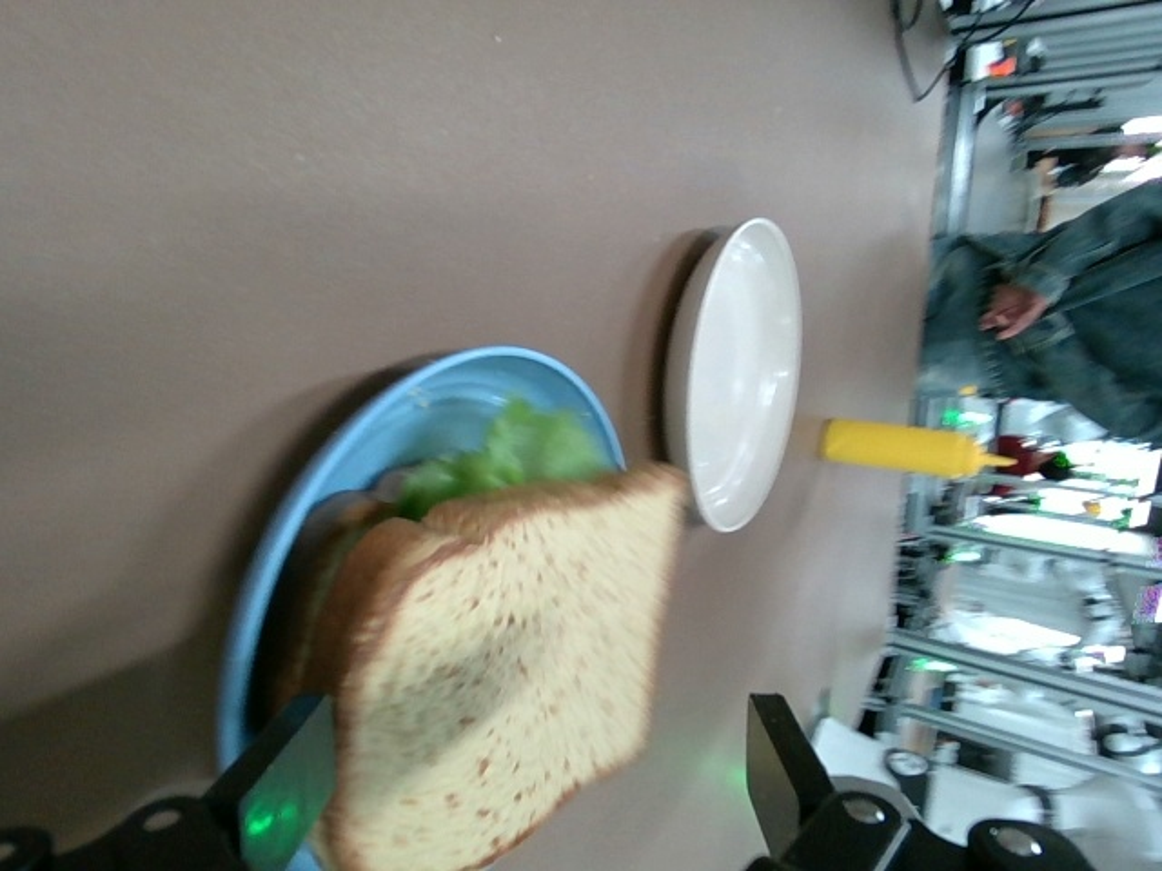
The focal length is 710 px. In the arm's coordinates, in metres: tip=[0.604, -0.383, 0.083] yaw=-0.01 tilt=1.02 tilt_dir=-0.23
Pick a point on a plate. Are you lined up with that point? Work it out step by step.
Plate: at (736, 343)
Going straight down, the gripper lands at: (432, 664)
Error right in the picture ≈ 0.349 m
Error up in the picture ≈ 0.037 m
Picture right, in the arm's axes = (cos(yaw), sin(yaw)) = (cos(-0.01), sin(-0.01)) = (1.000, -0.010)
Picture up, in the arm's axes = (-sin(yaw), cos(yaw)) = (0.010, 1.000)
Move = error right · picture right + error up · picture up = 0.349 · (1.000, -0.010) + 0.037 · (0.010, 1.000) = (0.349, 0.034) m
Target = tip + move = (0.604, -0.383) + (0.349, 0.034) = (0.953, -0.349) m
Length of the move = √(0.349² + 0.034²) = 0.351 m
Lined up (within 0.02 m)? 0.351 ≥ 0.02, so no
